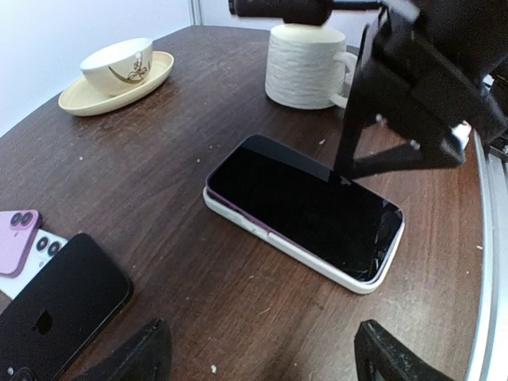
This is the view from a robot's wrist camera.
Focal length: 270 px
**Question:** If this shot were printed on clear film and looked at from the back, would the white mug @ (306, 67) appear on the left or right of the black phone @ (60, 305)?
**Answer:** left

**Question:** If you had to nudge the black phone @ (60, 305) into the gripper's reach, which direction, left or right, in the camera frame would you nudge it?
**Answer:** right

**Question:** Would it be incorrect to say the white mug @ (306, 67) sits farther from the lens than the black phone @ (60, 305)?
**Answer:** no

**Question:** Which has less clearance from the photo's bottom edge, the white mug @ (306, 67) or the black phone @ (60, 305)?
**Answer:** the black phone

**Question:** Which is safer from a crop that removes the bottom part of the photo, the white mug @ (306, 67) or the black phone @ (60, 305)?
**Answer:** the white mug

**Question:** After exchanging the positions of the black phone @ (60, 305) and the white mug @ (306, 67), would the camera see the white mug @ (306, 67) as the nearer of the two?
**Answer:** yes

